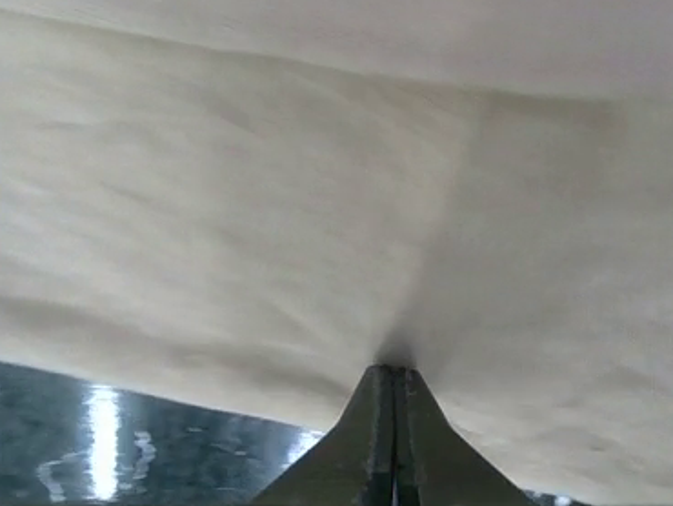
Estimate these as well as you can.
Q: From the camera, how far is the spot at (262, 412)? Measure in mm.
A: 167 mm
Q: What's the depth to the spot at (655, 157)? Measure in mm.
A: 128 mm
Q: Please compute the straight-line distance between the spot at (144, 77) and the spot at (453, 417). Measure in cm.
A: 9.9 cm
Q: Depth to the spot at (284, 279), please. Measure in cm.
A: 15.0 cm
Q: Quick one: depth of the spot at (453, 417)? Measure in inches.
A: 6.5 in
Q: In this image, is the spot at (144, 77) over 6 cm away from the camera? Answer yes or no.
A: Yes
